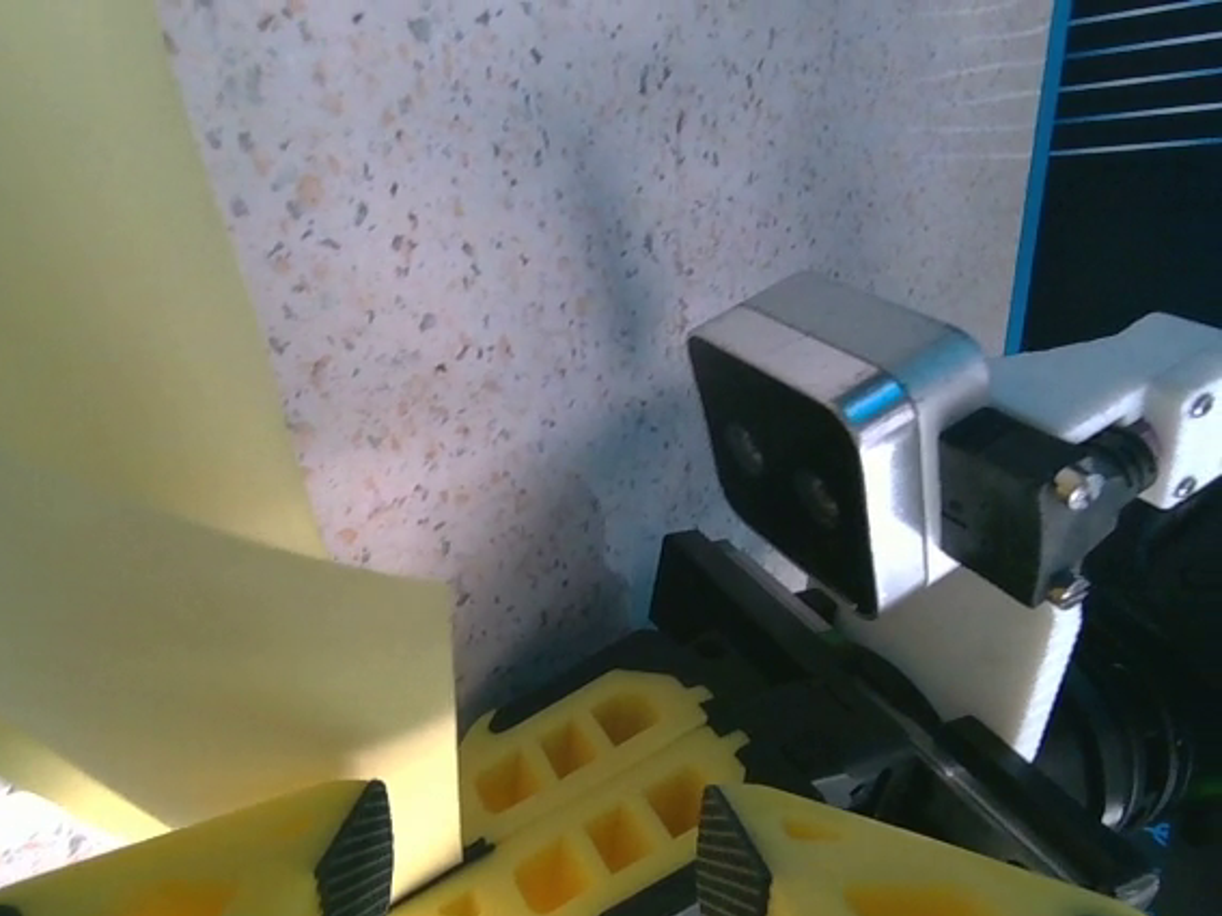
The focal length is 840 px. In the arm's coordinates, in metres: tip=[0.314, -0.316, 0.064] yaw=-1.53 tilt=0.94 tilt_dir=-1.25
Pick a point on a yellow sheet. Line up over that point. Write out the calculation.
Yellow sheet: pixel (46, 302)
Where the gripper would land: (327, 724)
Offset right in the picture ≈ -0.025 m
Offset up in the picture ≈ 0.057 m
Picture right, in the arm's axes = (cos(yaw), sin(yaw)) = (cos(-1.53), sin(-1.53)) = (0.041, -0.999)
Picture up, in the arm's axes = (-sin(yaw), cos(yaw)) = (0.999, 0.041)
Move = offset right × picture right + offset up × picture up = -0.025 × (0.041, -0.999) + 0.057 × (0.999, 0.041) = (0.056, 0.027) m
New position = tip + move = (0.314, -0.316) + (0.056, 0.027) = (0.370, -0.289) m
Distance to move = √(0.056² + 0.027²) = 0.062 m
Lined up to begin with (within 0.02 m)? 0.062 ≥ 0.02, so no
